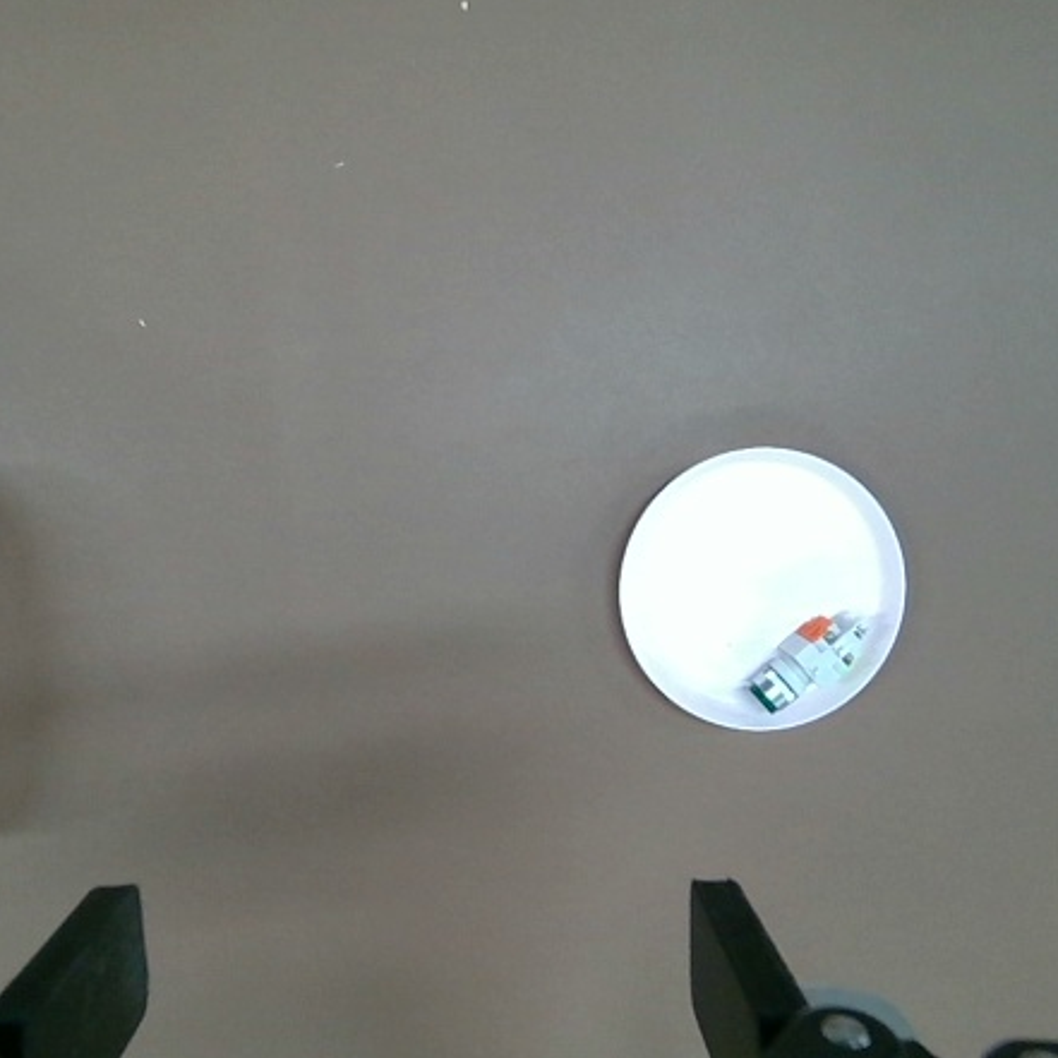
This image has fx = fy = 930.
I'm about to grab the white plate at (764, 540). How wide is it (centimetres)?
My estimate is 18.5 cm.
Camera distance of the white plate at (764, 540) (centimetres)?
60.9 cm, roughly.
